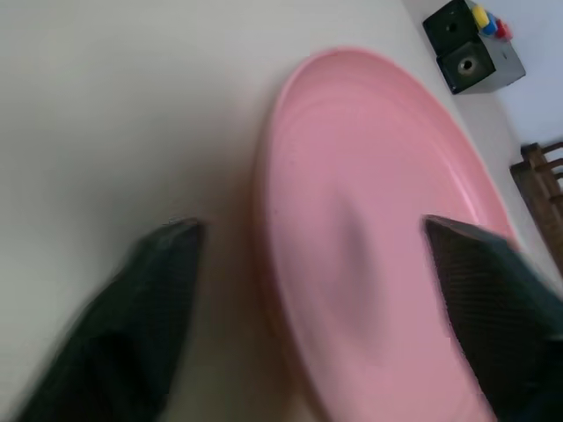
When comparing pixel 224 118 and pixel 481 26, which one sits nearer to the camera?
pixel 224 118

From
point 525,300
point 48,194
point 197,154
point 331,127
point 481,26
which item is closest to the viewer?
point 525,300

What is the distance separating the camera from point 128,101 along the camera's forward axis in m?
0.112

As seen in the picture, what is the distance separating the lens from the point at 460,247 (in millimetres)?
82

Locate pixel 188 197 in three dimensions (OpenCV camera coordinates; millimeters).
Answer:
(-28, -4, 111)

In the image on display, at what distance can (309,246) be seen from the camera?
133 mm

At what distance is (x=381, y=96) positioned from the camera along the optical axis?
204 millimetres

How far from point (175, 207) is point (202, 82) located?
56 millimetres

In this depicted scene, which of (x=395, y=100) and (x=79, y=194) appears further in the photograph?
(x=395, y=100)

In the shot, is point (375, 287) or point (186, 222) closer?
point (186, 222)

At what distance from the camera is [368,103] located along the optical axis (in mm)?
197

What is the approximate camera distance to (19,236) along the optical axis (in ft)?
0.265

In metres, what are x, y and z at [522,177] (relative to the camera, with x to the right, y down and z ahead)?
(0.320, -0.043, 0.449)

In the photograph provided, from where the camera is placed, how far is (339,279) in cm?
13.8

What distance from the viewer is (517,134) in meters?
0.550

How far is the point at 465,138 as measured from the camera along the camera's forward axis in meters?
0.237

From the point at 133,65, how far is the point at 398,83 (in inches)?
6.00

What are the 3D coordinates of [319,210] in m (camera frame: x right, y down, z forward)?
(0.017, 0.000, 0.144)

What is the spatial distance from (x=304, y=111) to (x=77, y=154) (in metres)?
0.097

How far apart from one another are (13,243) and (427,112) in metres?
0.227

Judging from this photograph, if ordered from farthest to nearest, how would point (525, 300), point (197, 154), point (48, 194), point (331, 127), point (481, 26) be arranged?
1. point (481, 26)
2. point (331, 127)
3. point (197, 154)
4. point (48, 194)
5. point (525, 300)
